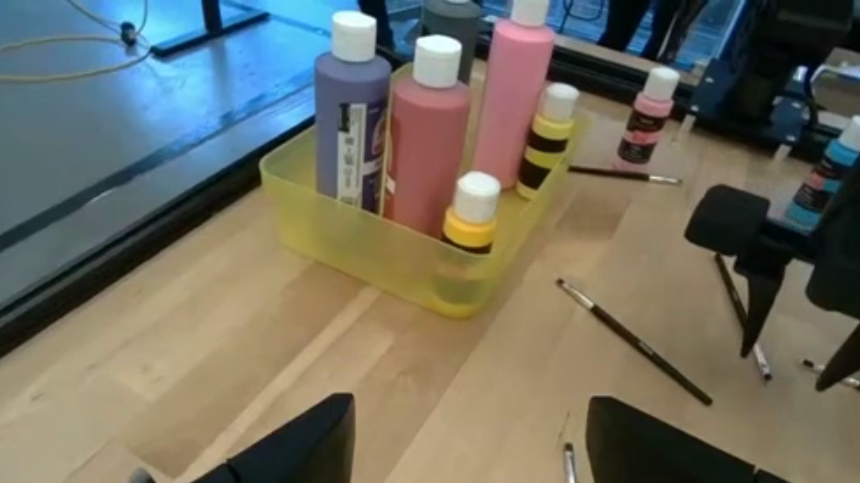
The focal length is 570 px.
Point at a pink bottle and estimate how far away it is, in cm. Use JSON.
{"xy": [522, 44], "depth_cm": 43.9}
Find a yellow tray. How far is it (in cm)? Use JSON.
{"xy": [444, 279], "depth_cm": 37.8}
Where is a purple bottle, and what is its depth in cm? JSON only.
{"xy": [351, 70], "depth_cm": 35.3}
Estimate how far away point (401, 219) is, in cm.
39.3
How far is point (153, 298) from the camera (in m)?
0.388
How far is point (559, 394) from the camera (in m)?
0.368
